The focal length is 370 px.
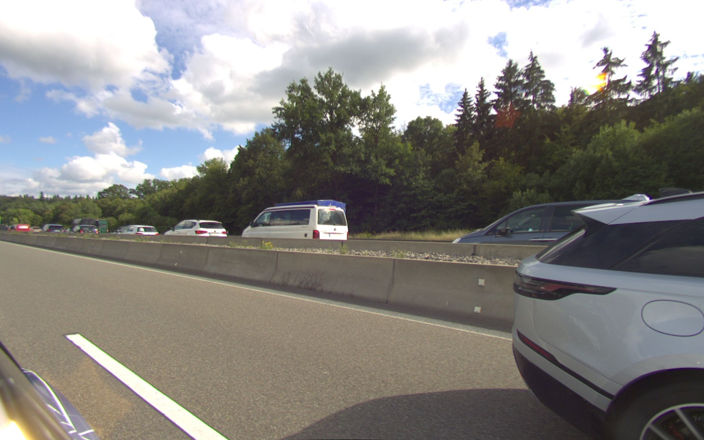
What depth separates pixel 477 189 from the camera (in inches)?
1861

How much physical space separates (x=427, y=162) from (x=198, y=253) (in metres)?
42.3

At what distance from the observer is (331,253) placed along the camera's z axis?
855 centimetres

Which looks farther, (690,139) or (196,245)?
(690,139)

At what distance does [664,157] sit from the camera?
1353 inches

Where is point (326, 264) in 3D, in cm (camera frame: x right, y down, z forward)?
(-44, 97, 794)

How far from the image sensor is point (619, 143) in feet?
120

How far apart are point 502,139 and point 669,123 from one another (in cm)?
2360

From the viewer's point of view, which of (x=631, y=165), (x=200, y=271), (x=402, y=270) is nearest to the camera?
(x=402, y=270)

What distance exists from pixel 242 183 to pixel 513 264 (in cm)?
6880

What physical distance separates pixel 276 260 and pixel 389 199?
42738 mm

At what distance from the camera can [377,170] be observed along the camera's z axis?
4894cm

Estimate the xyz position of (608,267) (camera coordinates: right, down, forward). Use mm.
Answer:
(1425, 256, 1993)

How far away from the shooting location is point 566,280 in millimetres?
2000

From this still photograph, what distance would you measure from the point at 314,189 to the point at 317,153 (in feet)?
22.4

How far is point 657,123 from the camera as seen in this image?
3582 centimetres

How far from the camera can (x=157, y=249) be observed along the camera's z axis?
13903mm

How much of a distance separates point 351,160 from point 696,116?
3676 cm

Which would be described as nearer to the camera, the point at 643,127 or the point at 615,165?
the point at 615,165

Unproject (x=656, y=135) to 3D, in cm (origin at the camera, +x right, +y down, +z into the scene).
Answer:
(2945, -770, 3474)

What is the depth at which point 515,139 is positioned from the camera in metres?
53.9

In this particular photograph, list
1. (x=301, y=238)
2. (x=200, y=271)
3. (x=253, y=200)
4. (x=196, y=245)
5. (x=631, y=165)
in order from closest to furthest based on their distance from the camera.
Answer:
1. (x=301, y=238)
2. (x=200, y=271)
3. (x=196, y=245)
4. (x=631, y=165)
5. (x=253, y=200)

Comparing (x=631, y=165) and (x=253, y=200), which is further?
(x=253, y=200)
